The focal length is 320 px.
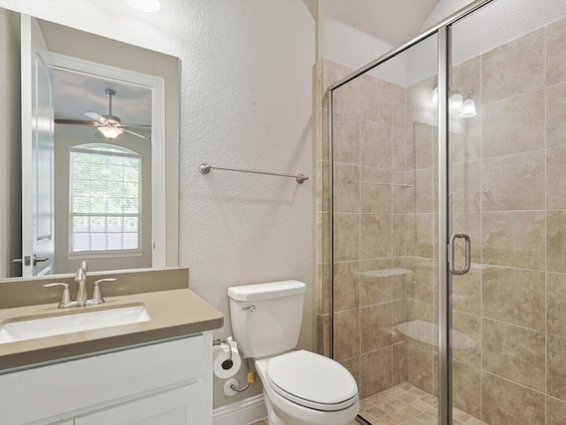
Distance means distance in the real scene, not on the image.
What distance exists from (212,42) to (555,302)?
210 centimetres

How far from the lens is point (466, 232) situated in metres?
1.46

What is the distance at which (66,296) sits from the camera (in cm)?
125

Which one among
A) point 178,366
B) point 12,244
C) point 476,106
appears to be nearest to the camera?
point 178,366

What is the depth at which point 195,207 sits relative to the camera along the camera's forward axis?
165 cm

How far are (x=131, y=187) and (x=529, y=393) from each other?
2.11m

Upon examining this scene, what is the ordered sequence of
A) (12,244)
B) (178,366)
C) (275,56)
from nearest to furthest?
1. (178,366)
2. (12,244)
3. (275,56)

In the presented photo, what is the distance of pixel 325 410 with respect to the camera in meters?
1.18

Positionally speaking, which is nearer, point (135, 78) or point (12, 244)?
point (12, 244)

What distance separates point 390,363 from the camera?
1.80m

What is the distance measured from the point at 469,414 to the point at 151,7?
97.8 inches

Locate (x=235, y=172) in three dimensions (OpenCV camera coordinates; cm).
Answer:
(-26, -22, 176)

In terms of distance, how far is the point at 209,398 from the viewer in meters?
1.07

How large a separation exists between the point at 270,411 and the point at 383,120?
1633 mm

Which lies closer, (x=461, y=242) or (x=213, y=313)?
(x=213, y=313)

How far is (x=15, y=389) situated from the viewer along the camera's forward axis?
2.67 ft

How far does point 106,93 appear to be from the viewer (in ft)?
4.76

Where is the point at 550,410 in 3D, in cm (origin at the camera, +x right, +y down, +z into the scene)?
(122, 90, 140)

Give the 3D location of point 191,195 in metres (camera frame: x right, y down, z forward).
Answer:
(-0.47, -0.09, 1.64)

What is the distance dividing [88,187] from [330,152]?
133 centimetres

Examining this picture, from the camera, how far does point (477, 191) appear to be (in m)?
1.49

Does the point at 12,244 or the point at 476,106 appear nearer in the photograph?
the point at 12,244

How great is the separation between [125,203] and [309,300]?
1.22 metres
